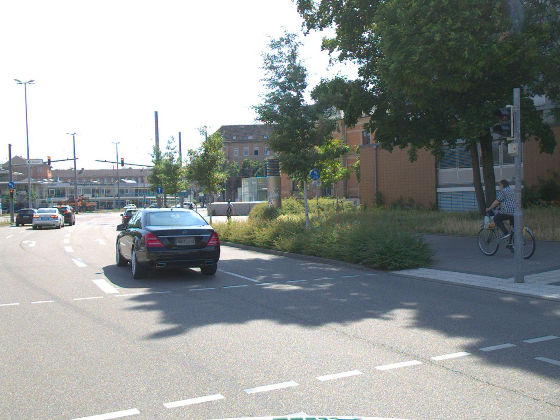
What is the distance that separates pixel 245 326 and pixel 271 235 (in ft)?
40.2

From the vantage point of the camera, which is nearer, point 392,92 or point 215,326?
point 215,326

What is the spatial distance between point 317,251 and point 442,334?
9.45m

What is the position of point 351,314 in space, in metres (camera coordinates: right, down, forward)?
(1.01, 1.41, 7.99)

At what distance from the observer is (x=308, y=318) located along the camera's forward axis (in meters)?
7.76

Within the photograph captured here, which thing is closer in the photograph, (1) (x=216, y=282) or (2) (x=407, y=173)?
(1) (x=216, y=282)

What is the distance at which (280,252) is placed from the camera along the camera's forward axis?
1831 centimetres

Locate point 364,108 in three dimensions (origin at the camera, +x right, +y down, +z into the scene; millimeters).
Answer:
(3406, -3905, 22807)

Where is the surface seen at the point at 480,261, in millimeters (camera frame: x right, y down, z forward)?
(4775, 1167, 13432)

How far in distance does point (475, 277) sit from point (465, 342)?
5.43 meters

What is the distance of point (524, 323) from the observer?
23.5 ft

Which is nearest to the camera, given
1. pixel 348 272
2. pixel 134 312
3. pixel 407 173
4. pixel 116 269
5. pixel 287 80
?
pixel 134 312

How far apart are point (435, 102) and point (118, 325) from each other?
15.6 meters

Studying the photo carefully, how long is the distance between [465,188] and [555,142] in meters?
17.0

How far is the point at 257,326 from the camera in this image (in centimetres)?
737

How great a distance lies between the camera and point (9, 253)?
19966 millimetres

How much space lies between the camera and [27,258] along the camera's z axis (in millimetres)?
17673

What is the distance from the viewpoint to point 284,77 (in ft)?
59.6

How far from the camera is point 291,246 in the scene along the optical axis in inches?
701

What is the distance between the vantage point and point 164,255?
11419 millimetres

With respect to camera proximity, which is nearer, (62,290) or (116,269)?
(62,290)

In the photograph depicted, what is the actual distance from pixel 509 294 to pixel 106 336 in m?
6.53

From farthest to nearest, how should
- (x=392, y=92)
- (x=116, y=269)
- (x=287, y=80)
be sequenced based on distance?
(x=392, y=92)
(x=287, y=80)
(x=116, y=269)
